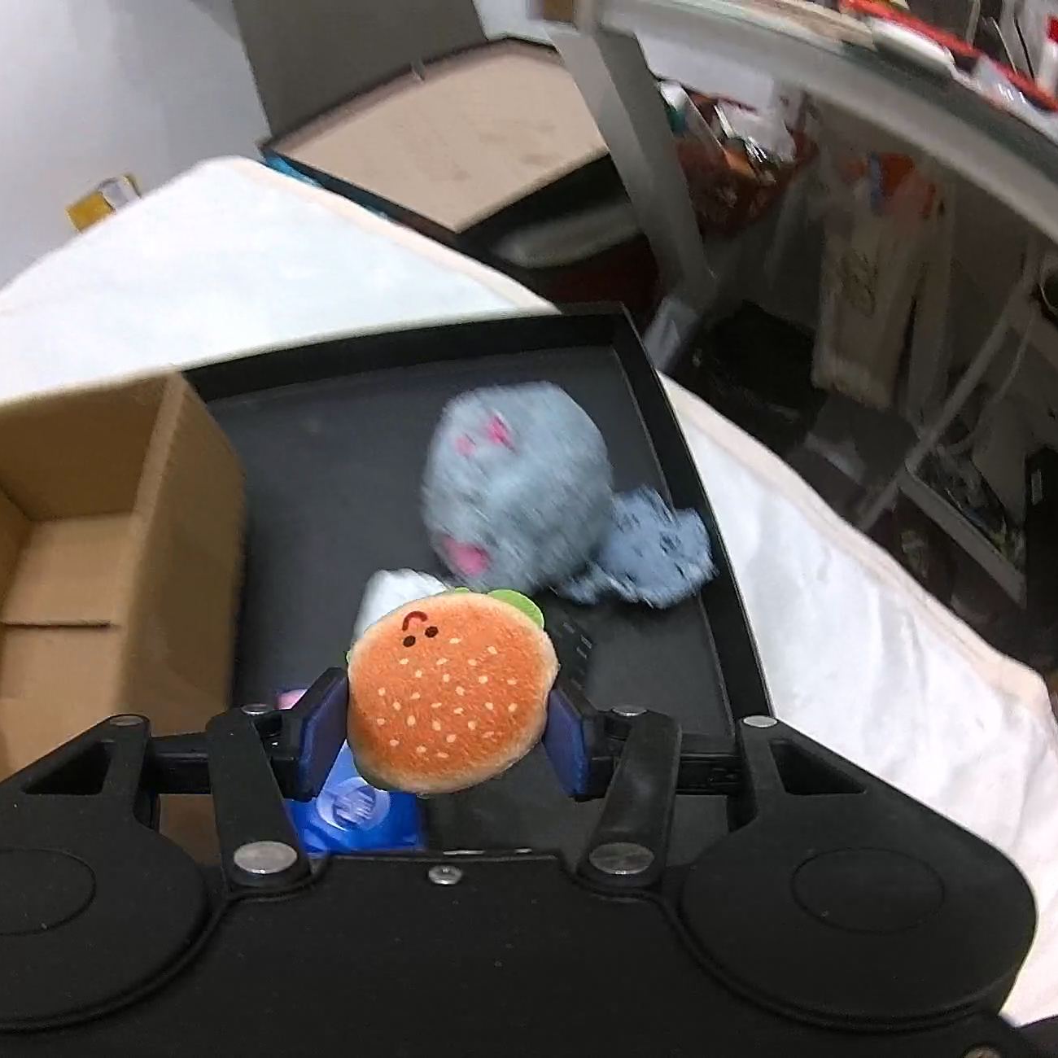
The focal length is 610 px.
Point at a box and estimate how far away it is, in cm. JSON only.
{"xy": [47, 570], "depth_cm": 27.9}
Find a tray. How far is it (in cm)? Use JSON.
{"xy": [667, 426], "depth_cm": 28.5}
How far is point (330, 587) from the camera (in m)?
0.28
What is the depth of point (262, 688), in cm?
25.5
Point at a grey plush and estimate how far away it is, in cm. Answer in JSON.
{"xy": [515, 489], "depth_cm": 22.9}
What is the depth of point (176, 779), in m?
0.08
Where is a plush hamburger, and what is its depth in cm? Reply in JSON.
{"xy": [450, 697], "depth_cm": 11.7}
